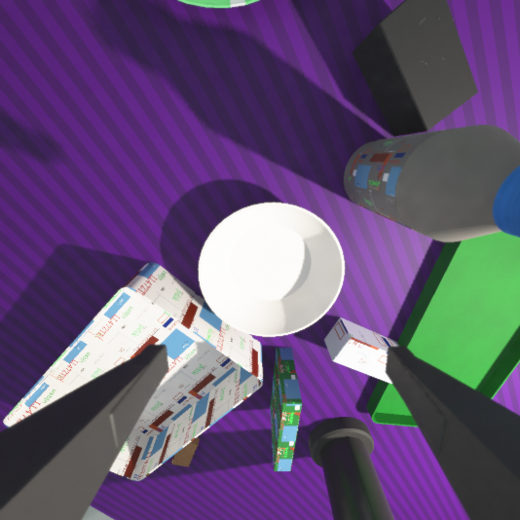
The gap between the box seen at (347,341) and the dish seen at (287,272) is 0.04 metres.
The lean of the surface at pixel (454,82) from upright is 90 deg.
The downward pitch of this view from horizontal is 69 deg.
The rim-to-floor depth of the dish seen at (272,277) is 0.03 metres.
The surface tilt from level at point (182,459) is 0 deg.
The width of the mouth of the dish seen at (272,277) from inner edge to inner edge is 0.13 metres.
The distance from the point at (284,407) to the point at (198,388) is 0.13 metres.
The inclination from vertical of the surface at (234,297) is 41 deg.
